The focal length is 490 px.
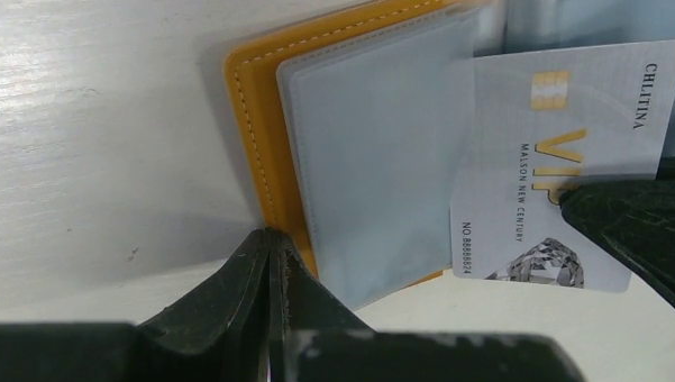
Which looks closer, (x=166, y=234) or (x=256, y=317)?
(x=256, y=317)

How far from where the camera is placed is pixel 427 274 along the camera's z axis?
6.79 inches

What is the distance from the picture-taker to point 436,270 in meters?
0.17

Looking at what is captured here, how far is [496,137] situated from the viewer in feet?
0.47

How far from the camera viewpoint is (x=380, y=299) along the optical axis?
0.604ft

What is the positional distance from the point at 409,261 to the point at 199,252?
0.07m

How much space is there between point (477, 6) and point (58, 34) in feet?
0.33

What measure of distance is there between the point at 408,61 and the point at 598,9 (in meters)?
0.05

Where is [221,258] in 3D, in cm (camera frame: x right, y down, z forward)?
(-3.6, 2.1, 14.9)

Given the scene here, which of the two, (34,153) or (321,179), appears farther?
(321,179)

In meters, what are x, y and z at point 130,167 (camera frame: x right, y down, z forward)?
(-0.054, -0.006, 0.122)

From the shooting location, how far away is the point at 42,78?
10.3 centimetres

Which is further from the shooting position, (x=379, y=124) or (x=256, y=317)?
(x=379, y=124)

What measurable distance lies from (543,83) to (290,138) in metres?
0.07

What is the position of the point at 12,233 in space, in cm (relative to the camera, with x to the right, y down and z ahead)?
(-8.6, 1.1, 12.0)

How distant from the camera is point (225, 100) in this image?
121mm

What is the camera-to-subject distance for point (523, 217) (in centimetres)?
15.7

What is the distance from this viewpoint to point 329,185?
0.449 ft

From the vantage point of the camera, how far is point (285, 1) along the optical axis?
0.11 meters

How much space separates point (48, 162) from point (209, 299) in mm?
61

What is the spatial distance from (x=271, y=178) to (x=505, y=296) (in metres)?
0.13
